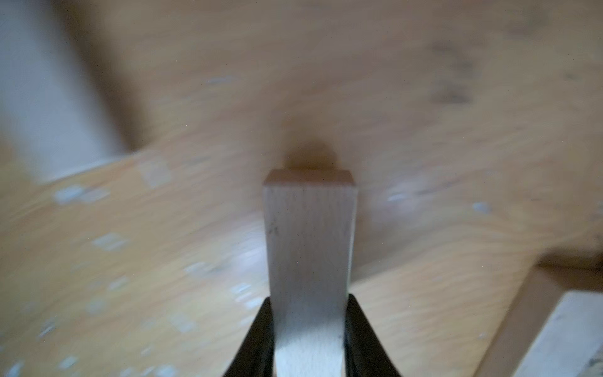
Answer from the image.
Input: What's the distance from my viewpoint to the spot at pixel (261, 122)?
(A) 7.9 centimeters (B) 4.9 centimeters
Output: A
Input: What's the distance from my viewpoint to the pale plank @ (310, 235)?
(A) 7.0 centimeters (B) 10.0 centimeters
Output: A
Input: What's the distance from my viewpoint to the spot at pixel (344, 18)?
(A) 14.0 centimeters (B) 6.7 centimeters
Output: B
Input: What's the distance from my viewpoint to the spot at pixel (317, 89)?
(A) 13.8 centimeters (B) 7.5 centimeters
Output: B
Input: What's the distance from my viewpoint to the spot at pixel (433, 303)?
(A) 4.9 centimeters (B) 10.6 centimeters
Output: B
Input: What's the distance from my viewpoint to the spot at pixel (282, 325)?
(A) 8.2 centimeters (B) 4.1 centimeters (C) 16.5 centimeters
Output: A
